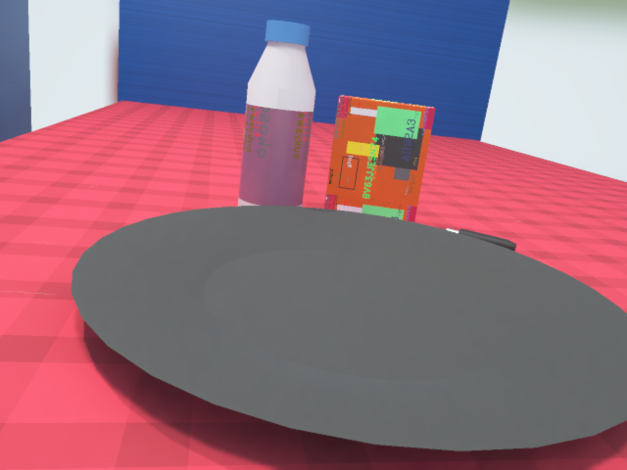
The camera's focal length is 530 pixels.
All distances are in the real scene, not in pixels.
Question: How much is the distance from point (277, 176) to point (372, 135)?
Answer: 9 cm.

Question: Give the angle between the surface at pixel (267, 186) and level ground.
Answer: 90 degrees.

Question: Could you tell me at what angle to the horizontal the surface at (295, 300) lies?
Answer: 0 degrees.

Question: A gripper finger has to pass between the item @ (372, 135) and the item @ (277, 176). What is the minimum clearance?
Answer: 3 cm.

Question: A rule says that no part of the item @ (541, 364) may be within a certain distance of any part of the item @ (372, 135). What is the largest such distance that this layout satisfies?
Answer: 5 cm.

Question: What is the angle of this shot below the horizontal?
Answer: 16 degrees.

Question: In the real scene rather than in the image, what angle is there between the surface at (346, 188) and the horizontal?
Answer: 90 degrees.

